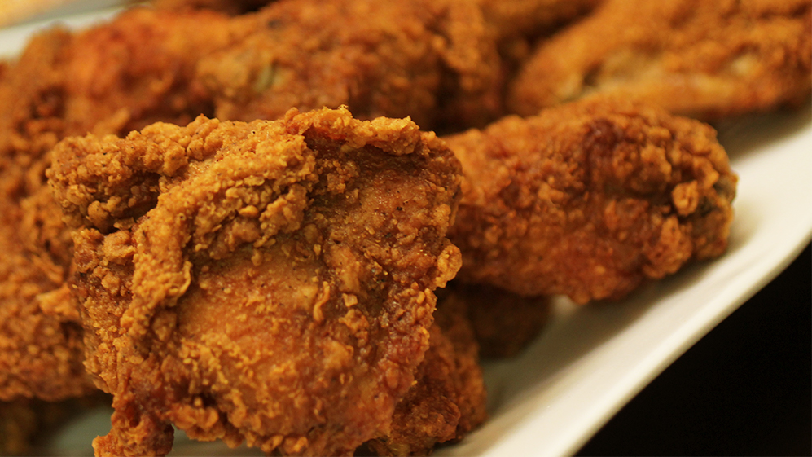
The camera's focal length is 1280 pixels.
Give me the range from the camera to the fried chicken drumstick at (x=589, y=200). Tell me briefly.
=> About 29.5 cm.
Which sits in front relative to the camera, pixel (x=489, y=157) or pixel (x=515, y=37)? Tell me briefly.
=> The nearer one is pixel (x=489, y=157).
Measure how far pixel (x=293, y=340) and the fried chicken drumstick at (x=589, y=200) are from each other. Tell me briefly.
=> I'd say 7.9 cm.
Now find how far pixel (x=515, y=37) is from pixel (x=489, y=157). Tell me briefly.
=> 6.3 cm or so.
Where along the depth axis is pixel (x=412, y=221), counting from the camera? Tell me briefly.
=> Its depth is about 27.1 cm.
